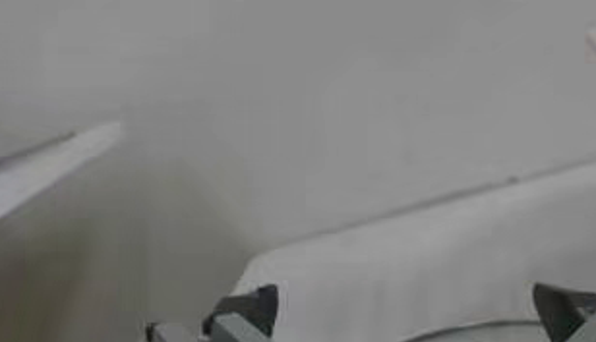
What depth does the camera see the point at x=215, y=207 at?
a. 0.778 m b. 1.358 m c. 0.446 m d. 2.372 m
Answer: a
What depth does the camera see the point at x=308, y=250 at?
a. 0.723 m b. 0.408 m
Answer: a
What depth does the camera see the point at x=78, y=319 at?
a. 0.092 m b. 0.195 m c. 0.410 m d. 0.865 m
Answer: d
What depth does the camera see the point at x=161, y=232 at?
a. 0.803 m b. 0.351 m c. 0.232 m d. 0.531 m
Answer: a
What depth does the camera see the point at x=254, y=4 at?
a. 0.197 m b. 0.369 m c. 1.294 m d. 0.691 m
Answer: d
